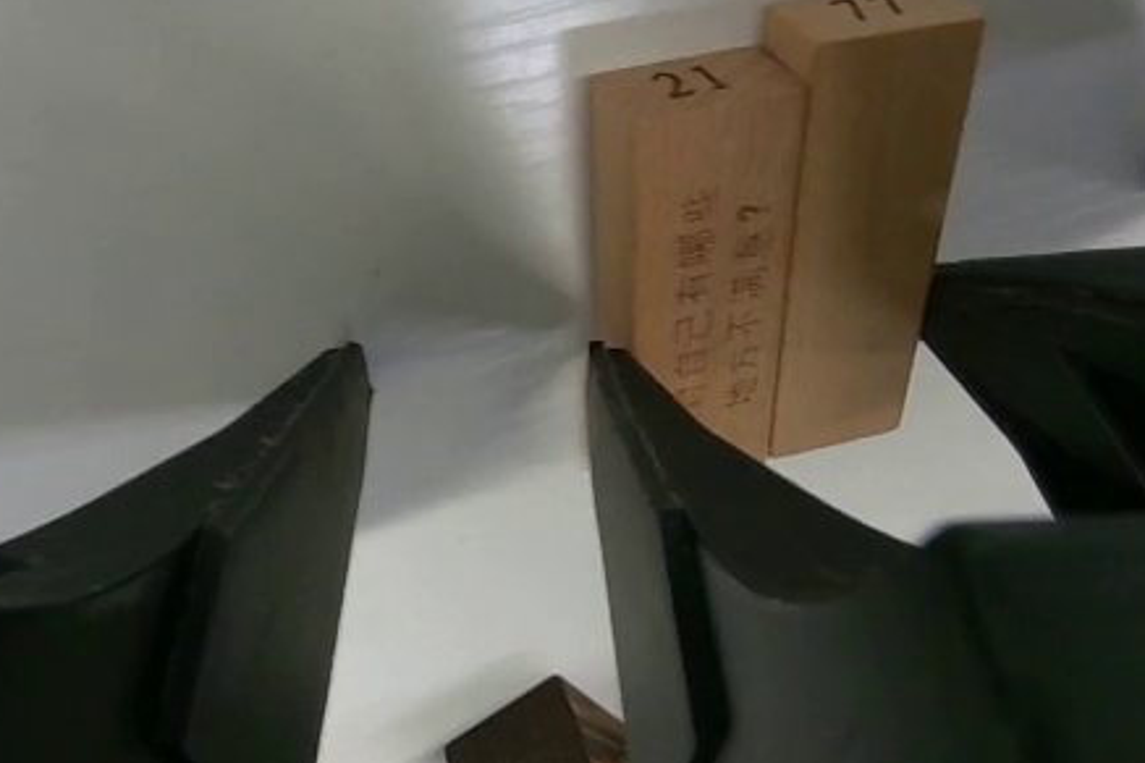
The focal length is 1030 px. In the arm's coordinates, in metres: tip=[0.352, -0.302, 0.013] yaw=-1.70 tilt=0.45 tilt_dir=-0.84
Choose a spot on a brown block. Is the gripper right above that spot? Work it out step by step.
Brown block: at (881, 53)
Spot straight below the gripper: (458, 341)
Error right in the image ≈ 0.051 m
Error up in the image ≈ 0.046 m
Image right, in the arm's axes = (cos(yaw), sin(yaw)) = (cos(-1.70), sin(-1.70)) = (-0.129, -0.992)
Image up, in the arm's axes = (-sin(yaw), cos(yaw)) = (0.992, -0.129)
Move = error right × image right + error up × image up = 0.051 × (-0.129, -0.992) + 0.046 × (0.992, -0.129) = (0.039, -0.057) m
Goal = tip + move = (0.352, -0.302) + (0.039, -0.057) = (0.391, -0.359) m
Distance to move = √(0.039² + (-0.057)²) = 0.069 m
Lined up (within 0.02 m)? 0.069 ≥ 0.02, so no
